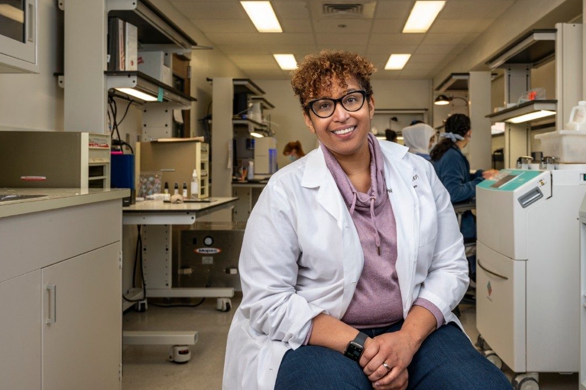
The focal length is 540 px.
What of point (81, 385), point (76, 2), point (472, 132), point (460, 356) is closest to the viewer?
point (460, 356)

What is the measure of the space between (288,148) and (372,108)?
6.49 metres

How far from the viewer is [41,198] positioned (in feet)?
5.23

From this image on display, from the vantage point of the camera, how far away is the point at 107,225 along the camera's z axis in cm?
207

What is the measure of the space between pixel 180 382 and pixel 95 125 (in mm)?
1440

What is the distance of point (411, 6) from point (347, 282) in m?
4.49

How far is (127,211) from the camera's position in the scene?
2.81 m

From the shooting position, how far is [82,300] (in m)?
1.86

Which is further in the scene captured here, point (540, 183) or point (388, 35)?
point (388, 35)

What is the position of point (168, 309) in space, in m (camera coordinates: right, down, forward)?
(-0.92, 0.84, 4.00)

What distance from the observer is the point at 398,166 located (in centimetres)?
148

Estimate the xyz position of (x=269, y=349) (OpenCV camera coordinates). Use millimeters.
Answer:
(-55, 364, 1273)

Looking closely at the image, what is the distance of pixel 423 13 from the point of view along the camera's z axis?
5458mm

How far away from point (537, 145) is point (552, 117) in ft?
2.07

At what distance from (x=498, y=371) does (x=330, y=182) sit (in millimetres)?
597

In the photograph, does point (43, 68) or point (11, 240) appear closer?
point (11, 240)

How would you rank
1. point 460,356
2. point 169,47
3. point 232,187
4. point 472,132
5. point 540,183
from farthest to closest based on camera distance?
1. point 232,187
2. point 472,132
3. point 169,47
4. point 540,183
5. point 460,356

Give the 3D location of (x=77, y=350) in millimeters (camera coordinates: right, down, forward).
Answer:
(-714, 515, 1806)

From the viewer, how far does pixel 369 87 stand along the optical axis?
1510 millimetres

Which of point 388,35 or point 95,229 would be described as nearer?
point 95,229

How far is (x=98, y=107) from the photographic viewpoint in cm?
296

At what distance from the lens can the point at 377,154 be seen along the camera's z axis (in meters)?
1.50

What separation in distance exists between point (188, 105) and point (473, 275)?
7.83ft
